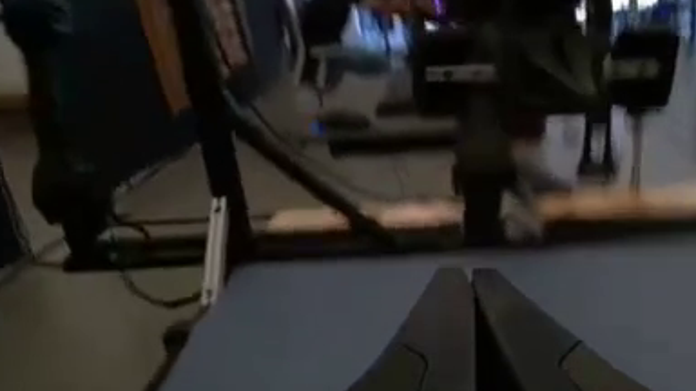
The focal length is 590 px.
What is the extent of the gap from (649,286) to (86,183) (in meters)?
0.797

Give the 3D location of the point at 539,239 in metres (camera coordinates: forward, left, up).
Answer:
(0.814, -0.272, -0.063)

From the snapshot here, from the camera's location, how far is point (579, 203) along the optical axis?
894 mm

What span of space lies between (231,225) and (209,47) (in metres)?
0.252

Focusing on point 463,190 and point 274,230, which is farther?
point 274,230

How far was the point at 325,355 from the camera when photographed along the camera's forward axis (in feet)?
2.168

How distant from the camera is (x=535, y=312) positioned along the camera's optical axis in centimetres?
8.1

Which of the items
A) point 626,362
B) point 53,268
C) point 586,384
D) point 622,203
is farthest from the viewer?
point 53,268

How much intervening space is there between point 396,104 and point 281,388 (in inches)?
33.66

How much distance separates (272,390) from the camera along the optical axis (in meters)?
0.620

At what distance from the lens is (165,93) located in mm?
4041

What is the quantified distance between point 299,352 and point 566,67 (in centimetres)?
44.1

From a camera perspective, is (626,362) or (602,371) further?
(626,362)

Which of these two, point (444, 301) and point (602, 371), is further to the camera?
point (444, 301)

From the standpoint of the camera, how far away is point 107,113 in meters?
3.435

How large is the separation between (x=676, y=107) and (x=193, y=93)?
165.58 inches

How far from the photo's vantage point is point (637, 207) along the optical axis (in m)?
0.851

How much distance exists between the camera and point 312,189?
2.709 feet

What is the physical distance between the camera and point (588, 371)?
6.4 centimetres

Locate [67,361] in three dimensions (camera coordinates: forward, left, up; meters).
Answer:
(2.167, 0.966, -0.577)

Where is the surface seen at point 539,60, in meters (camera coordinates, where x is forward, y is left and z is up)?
(0.373, -0.125, 0.088)

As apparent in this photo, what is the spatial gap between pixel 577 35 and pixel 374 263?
0.508 metres

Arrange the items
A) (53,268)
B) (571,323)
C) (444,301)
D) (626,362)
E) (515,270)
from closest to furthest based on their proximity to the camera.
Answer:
(444,301) → (626,362) → (571,323) → (515,270) → (53,268)
